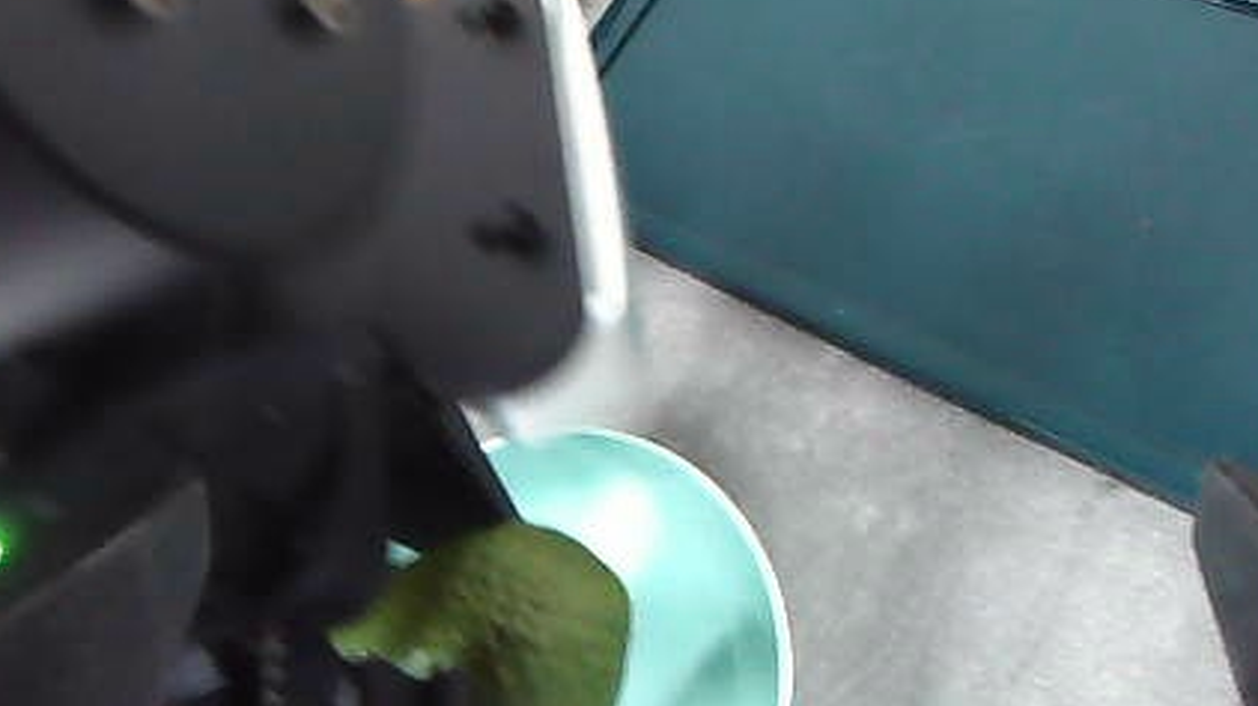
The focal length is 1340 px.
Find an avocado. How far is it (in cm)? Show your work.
Pixel: (514, 633)
Edge pixels: (408, 564), (619, 699)
Size in pixels = sqrt((619 - 408)**2 + (699 - 564)**2) = 250 px
Physical size ~ 4.7 cm
Depth = focal length * physical size / size in pixels = 1340 * 4.7 / 250 = 25.2 cm
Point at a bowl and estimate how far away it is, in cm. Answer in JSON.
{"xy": [722, 671], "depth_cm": 34.0}
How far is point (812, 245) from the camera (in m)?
0.412
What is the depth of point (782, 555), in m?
0.373
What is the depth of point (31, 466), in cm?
15.5
